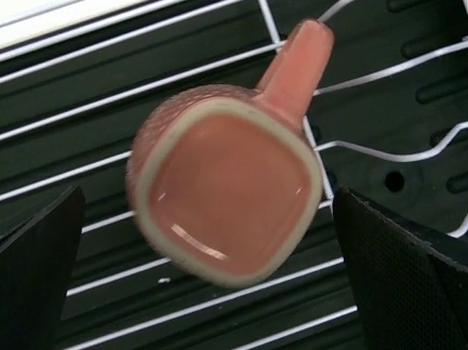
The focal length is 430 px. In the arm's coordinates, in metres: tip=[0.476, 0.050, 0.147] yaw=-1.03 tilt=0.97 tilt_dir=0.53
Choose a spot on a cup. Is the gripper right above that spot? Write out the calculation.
Cup: at (224, 170)
Going straight down, the gripper lands at: (205, 190)
Error right in the image ≈ 0.005 m
Error up in the image ≈ 0.006 m
Image right, in the arm's axes = (cos(yaw), sin(yaw)) = (cos(-1.03), sin(-1.03)) = (0.515, -0.857)
Image up, in the arm's axes = (-sin(yaw), cos(yaw)) = (0.857, 0.515)
Move = error right × image right + error up × image up = 0.005 × (0.515, -0.857) + 0.006 × (0.857, 0.515) = (0.008, -0.001) m
Target = tip + move = (0.476, 0.050) + (0.008, -0.001) = (0.484, 0.049) m
Length of the move = √(0.008² + (-0.001)²) = 0.008 m
Lined up (within 0.02 m)? 0.008 < 0.02, so yes
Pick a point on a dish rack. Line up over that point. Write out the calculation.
Dish rack: at (161, 306)
Going straight down, the gripper lands at: (205, 190)
Error right in the image ≈ -0.026 m
Error up in the image ≈ -0.069 m
Image right, in the arm's axes = (cos(yaw), sin(yaw)) = (cos(-1.03), sin(-1.03)) = (0.515, -0.857)
Image up, in the arm's axes = (-sin(yaw), cos(yaw)) = (0.857, 0.515)
Move = error right × image right + error up × image up = -0.026 × (0.515, -0.857) + (-0.069) × (0.857, 0.515) = (-0.073, -0.013) m
Target = tip + move = (0.476, 0.050) + (-0.073, -0.013) = (0.403, 0.037) m
Length of the move = √((-0.073)² + (-0.013)²) = 0.074 m
Lined up to begin with (within 0.02 m)? 0.074 ≥ 0.02, so no
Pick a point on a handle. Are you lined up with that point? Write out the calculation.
Handle: at (289, 83)
Going straight down, the gripper lands at: (205, 190)
Error right in the image ≈ 0.027 m
Error up in the image ≈ 0.035 m
Image right, in the arm's axes = (cos(yaw), sin(yaw)) = (cos(-1.03), sin(-1.03)) = (0.515, -0.857)
Image up, in the arm's axes = (-sin(yaw), cos(yaw)) = (0.857, 0.515)
Move = error right × image right + error up × image up = 0.027 × (0.515, -0.857) + 0.035 × (0.857, 0.515) = (0.044, -0.005) m
Target = tip + move = (0.476, 0.050) + (0.044, -0.005) = (0.520, 0.045) m
Length of the move = √(0.044² + (-0.005)²) = 0.044 m
Lined up (within 0.02 m)? 0.044 ≥ 0.02, so no
